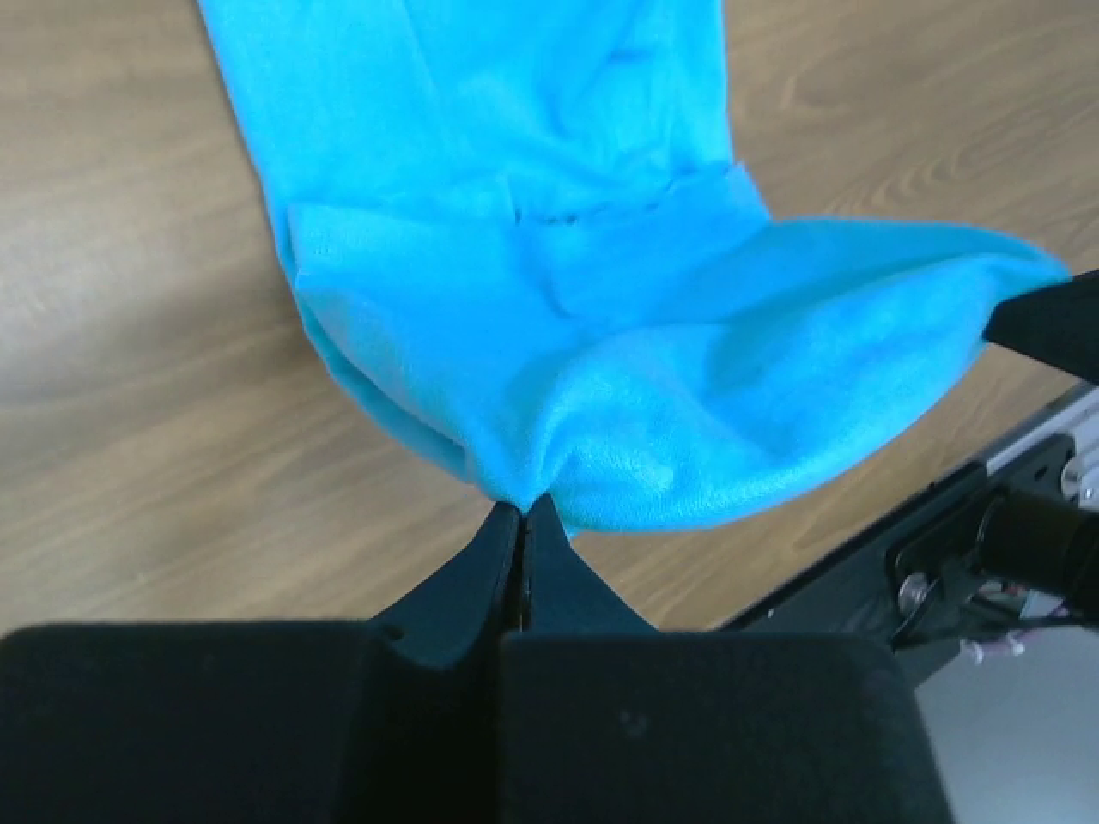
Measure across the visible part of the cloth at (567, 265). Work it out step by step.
Real size ≈ 25.7 cm
Endpoints: (282, 265), (1060, 265)
Size in the image = 1060 − 282 = 778 px
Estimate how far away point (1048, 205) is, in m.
0.451
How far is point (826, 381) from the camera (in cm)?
18.0
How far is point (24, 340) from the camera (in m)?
0.220
